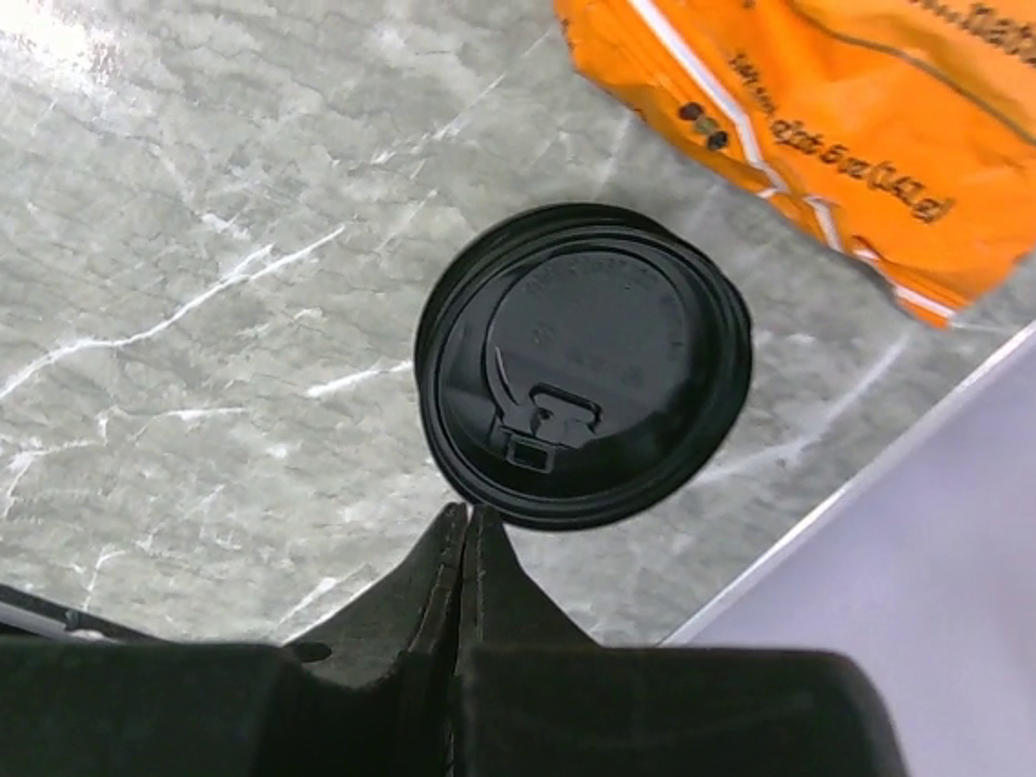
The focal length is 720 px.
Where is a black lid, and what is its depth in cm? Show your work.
Location: (583, 341)
Endpoints: (440, 282), (709, 456)
Span in pixels = √((709 - 440)² + (456 - 282)²) = 320 px
Physical span ≈ 9.3 cm
Distance from the camera = focal length × physical span / span in pixels = 720 × 9.3 / 320 = 20.9 cm
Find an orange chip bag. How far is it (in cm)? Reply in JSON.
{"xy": [894, 126], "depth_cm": 18.8}
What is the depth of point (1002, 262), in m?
0.213
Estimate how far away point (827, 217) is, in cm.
19.0
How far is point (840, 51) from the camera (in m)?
0.178
